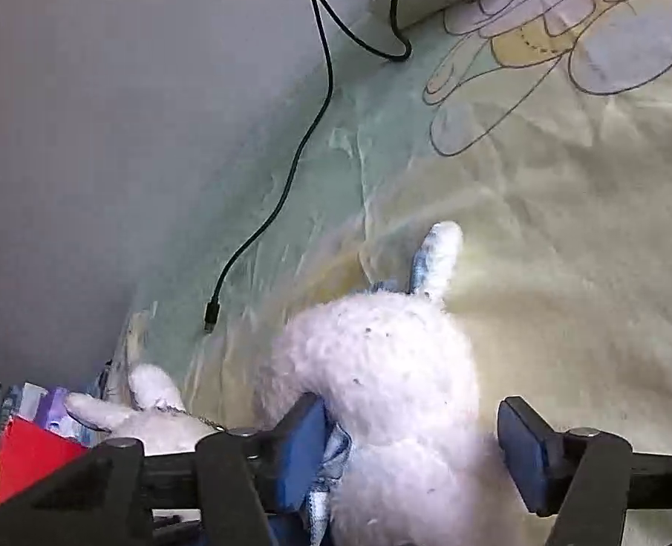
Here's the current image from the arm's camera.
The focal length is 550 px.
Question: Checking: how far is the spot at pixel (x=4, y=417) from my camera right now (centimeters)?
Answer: 85.7

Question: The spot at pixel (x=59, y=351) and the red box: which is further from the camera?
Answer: spot at pixel (x=59, y=351)

